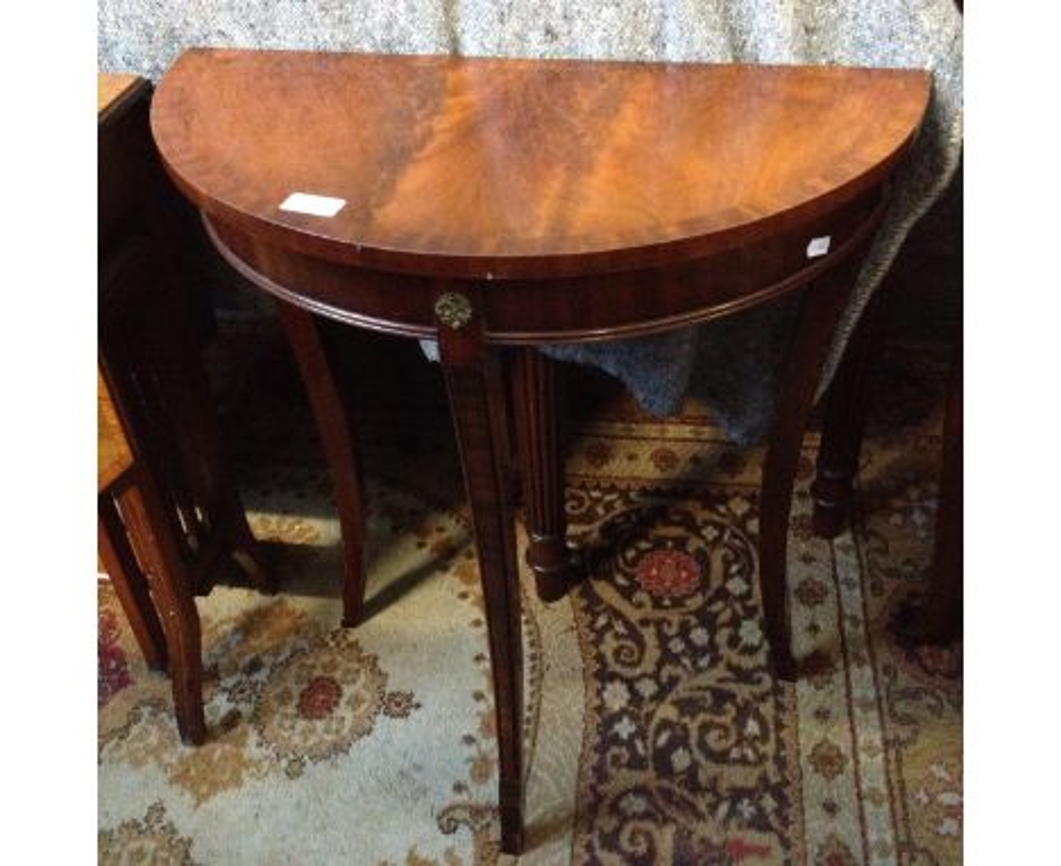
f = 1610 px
How wide does the tapered table leg seen at (490, 533) measure? That'd be about 0.03 m.
How far from the camera would you say the tapered table leg seen at (490, 533) is? Somewhere near 1.55 m.
